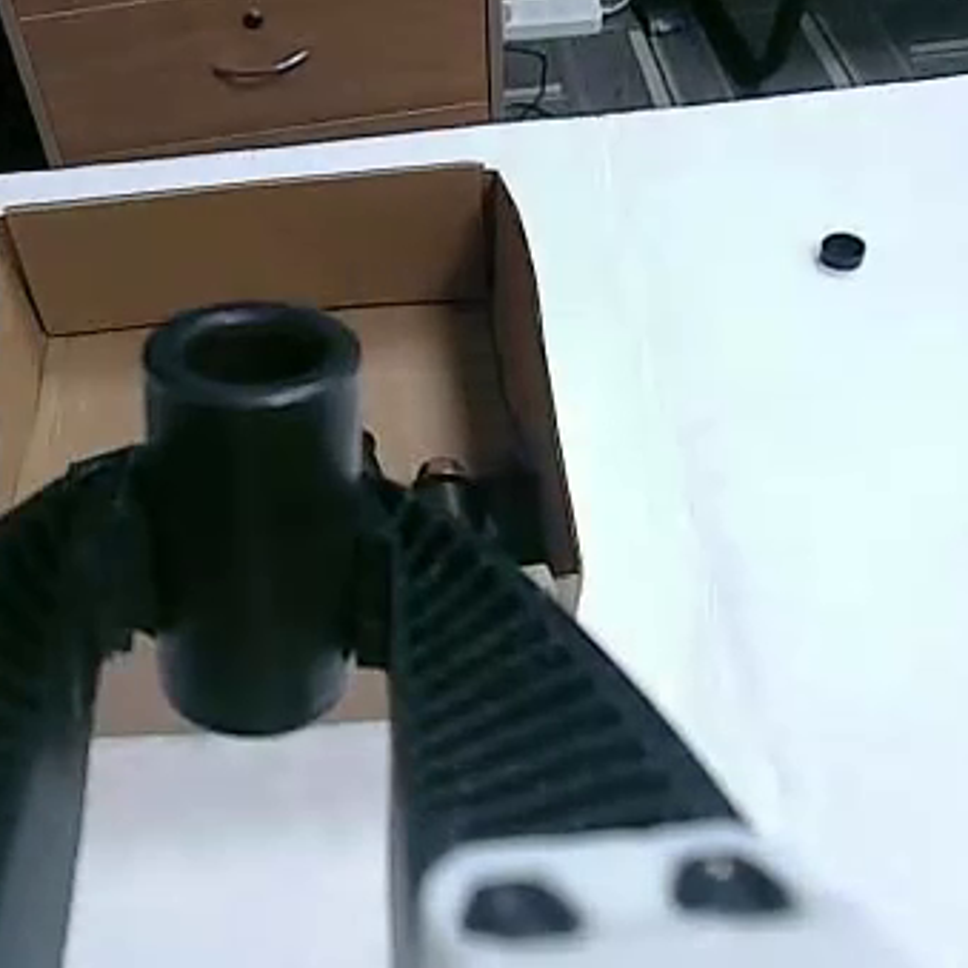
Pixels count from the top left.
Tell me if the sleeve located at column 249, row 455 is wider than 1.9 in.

Nope.

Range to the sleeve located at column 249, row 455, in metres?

It's about 0.124 m away.

